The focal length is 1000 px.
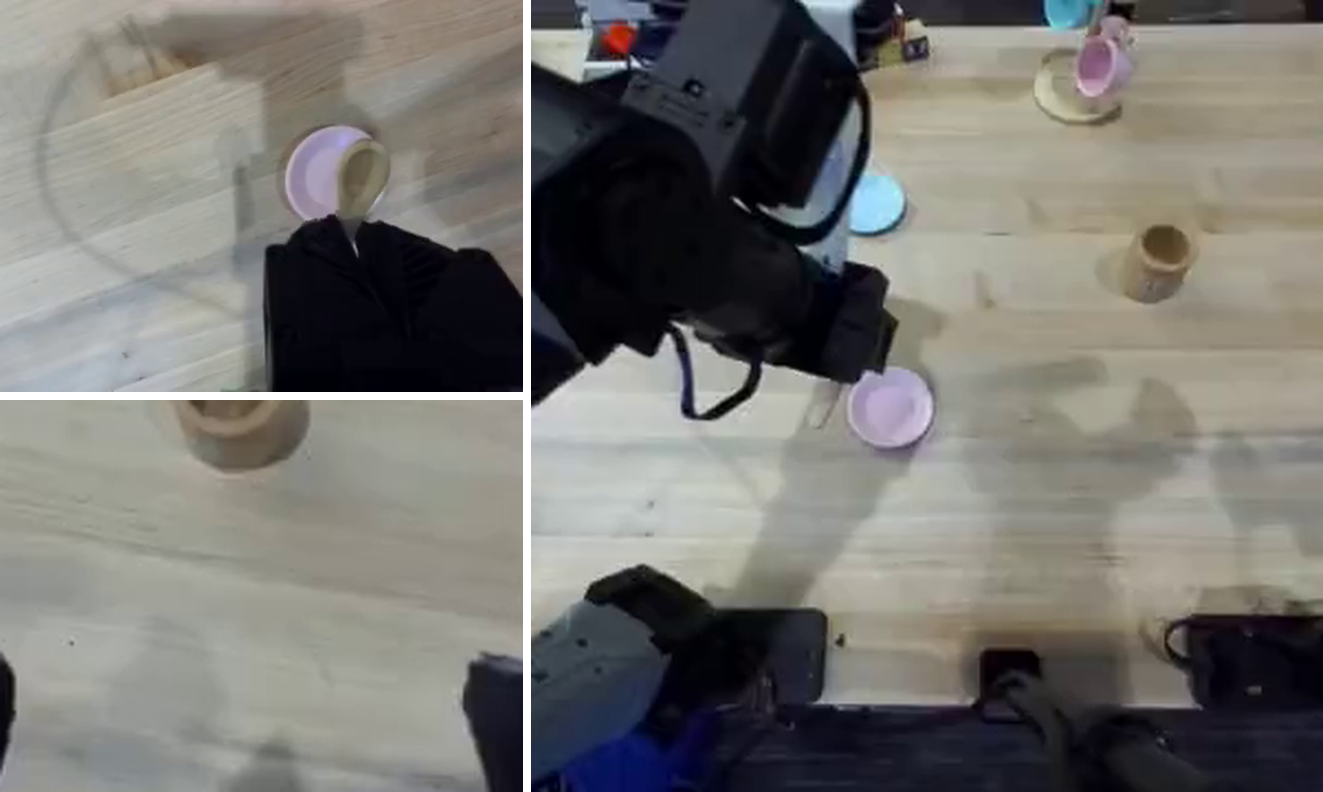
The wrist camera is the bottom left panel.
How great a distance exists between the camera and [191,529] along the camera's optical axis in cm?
52.2

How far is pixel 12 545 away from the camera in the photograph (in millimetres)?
524

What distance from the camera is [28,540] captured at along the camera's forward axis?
20.65 inches

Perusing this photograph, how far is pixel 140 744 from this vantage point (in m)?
0.505

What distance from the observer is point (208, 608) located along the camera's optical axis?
51.5 cm

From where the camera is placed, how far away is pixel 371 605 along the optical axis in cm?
51.2

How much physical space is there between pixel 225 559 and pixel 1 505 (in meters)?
0.123

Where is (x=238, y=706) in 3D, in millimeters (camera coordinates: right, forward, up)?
(-12, 506, -56)

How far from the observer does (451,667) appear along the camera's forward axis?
504 mm

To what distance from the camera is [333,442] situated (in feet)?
1.729

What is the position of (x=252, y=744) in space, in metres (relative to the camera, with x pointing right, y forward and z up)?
(-0.005, 0.503, -0.075)

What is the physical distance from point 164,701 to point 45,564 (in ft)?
0.316

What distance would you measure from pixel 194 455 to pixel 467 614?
0.537ft

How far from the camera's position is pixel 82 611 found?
51.7 centimetres

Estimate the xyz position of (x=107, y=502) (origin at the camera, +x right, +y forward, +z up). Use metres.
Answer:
(-0.082, 0.526, 0.050)

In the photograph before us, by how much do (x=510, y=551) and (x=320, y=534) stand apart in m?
0.098
